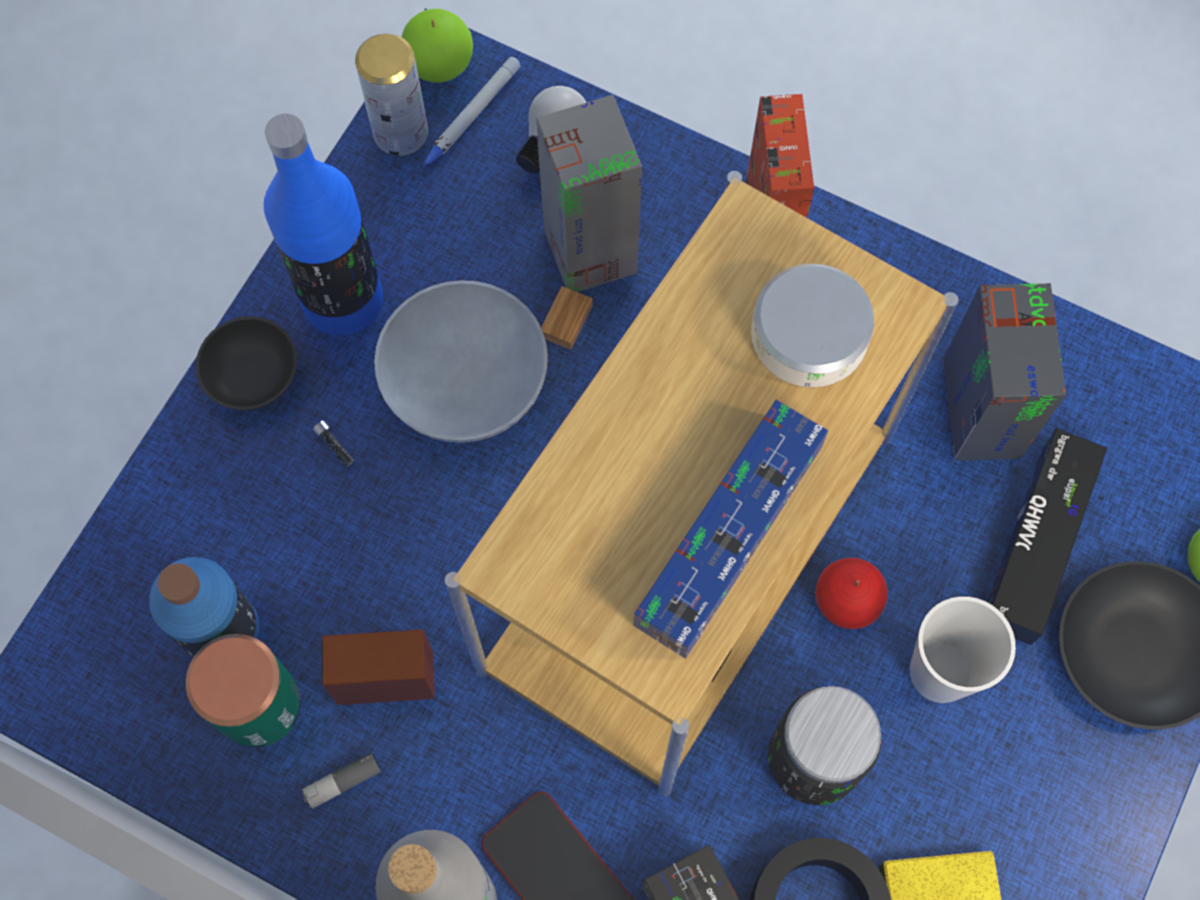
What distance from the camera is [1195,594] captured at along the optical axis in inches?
56.17

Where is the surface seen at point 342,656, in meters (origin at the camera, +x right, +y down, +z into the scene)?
(-0.209, 0.167, 1.344)

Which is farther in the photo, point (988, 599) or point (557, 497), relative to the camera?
point (988, 599)

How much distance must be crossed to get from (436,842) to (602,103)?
616 mm

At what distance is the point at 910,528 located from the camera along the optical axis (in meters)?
1.470

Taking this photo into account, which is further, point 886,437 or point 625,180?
point 886,437

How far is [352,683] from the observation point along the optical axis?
4.392 feet

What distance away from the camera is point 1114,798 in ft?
4.563

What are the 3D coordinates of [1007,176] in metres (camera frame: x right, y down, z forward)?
(0.607, -0.407, 2.469)

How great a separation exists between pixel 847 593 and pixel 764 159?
14.74 inches

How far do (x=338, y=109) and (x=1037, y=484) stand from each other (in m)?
1.428

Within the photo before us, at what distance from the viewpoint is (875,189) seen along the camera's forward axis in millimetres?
2462

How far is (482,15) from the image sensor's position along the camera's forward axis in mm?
2564

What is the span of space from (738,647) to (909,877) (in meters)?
0.233

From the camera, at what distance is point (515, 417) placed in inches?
57.06

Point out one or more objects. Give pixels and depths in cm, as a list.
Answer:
- box (1003, 371): 135.1 cm

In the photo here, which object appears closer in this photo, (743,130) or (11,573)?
(11,573)

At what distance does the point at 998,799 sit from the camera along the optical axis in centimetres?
139.1
